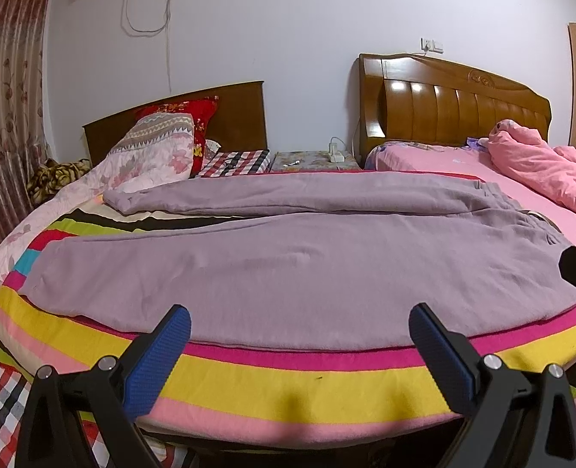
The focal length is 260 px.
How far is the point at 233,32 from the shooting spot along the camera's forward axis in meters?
1.310

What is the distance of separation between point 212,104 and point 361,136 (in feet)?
3.171

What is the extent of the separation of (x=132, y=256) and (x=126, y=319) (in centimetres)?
12.9

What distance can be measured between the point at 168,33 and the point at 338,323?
78.55 inches

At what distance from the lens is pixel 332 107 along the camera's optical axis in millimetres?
1546

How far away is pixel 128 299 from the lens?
0.845 feet

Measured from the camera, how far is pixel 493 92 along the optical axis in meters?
1.263

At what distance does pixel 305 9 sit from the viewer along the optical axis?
1.225 meters

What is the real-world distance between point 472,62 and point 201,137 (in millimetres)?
1955

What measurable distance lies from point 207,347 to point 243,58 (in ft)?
5.617

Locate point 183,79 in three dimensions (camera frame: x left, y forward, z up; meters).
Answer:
(0.715, 1.460, 1.030)

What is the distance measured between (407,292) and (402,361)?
0.284 ft

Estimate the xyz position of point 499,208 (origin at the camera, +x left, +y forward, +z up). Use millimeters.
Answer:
(-374, 359, 45)

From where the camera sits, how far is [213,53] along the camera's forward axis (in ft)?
4.526

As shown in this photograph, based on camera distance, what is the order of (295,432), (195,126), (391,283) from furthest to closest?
(195,126), (391,283), (295,432)

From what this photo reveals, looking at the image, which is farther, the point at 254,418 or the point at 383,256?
the point at 383,256

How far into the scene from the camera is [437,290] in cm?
24.6

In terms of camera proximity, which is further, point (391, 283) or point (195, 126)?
point (195, 126)

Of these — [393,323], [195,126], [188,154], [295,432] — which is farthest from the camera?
[195,126]

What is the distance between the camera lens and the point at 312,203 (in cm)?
42.4

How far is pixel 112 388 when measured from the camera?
0.180ft

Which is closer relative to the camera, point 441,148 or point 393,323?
point 393,323

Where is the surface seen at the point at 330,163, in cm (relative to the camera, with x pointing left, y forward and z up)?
(-23.4, 141.4, 39.0)
